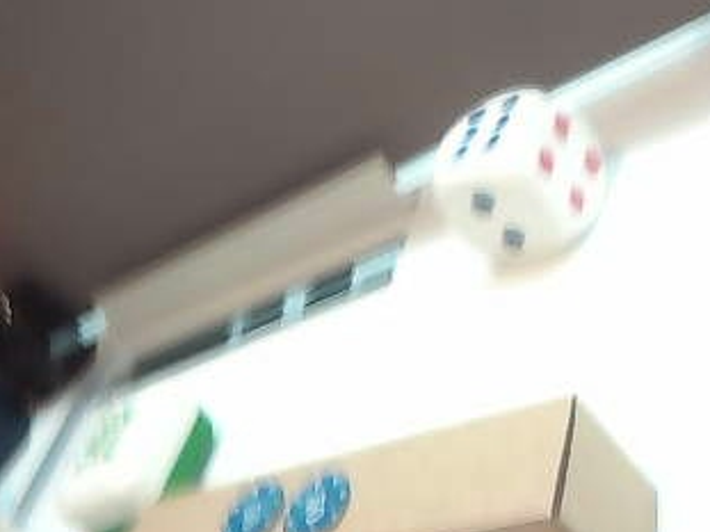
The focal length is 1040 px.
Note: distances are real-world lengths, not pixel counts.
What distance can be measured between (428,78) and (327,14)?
9.3 cm

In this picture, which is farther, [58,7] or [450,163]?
[58,7]

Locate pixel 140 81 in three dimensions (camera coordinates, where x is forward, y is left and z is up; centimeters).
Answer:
(87.2, 18.3, 15.7)

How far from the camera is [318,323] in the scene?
81.3cm

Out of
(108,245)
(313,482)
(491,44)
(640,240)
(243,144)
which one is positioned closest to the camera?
(313,482)

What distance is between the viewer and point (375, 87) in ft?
2.696

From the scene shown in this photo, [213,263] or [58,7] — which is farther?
[213,263]

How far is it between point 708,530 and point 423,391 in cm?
23.5

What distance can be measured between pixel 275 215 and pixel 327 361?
199 millimetres

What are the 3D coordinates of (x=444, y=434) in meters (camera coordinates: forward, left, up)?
(0.481, -0.041, -0.077)

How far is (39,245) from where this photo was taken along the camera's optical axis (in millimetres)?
1045

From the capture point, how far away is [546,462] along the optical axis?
423 mm

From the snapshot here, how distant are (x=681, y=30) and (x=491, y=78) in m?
0.141

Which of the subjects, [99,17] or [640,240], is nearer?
[640,240]

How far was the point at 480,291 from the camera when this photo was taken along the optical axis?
27.26 inches

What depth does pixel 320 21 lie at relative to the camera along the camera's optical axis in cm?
79.1

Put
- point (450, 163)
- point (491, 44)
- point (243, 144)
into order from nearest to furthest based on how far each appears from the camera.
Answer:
point (450, 163)
point (491, 44)
point (243, 144)

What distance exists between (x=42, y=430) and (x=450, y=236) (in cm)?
47.7

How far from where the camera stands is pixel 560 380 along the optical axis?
570mm

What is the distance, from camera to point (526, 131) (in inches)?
25.11

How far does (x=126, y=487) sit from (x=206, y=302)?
310mm

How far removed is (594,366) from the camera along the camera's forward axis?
0.560 meters

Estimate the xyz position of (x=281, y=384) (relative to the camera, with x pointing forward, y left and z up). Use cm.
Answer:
(77.5, 5.4, -8.8)
